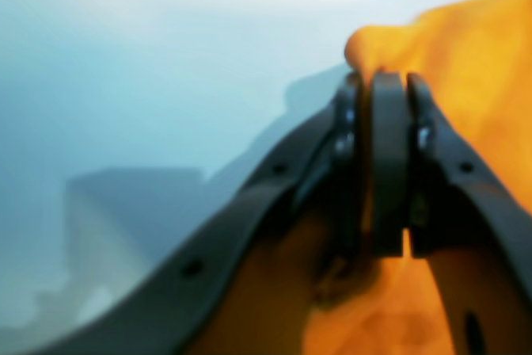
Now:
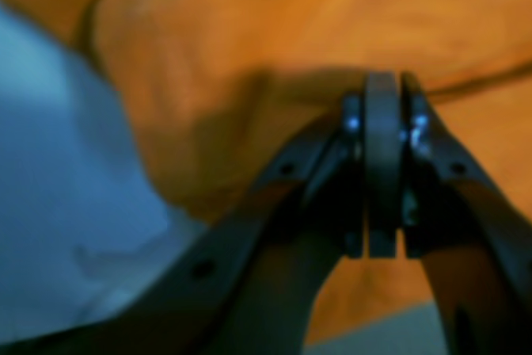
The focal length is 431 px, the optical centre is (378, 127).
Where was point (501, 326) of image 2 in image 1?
on the gripper
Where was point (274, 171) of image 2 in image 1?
on the gripper
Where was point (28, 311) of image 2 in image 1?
out of view
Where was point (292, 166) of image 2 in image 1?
on the gripper
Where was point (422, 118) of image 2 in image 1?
on the gripper
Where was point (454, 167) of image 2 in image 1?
on the gripper
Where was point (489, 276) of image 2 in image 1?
on the gripper
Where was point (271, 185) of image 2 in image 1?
on the gripper
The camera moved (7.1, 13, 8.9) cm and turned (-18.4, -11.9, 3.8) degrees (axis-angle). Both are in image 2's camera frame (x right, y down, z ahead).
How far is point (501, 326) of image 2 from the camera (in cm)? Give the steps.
Same point in image 1: it moves with the camera, so can't triangulate
Depth by eye ~ 6.3 cm
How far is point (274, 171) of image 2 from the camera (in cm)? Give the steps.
Same point in image 1: it moves with the camera, so can't triangulate
Depth by eye ~ 8.7 cm
